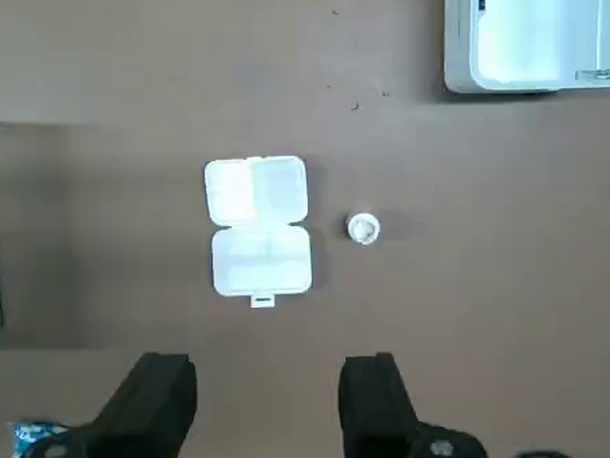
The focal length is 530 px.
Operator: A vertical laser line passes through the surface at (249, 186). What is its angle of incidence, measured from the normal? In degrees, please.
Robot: 10°
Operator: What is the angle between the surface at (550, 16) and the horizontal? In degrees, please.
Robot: 4°
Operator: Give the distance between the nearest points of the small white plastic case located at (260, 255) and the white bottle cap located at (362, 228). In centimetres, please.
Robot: 4.3 centimeters
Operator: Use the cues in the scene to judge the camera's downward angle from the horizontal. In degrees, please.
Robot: 79°
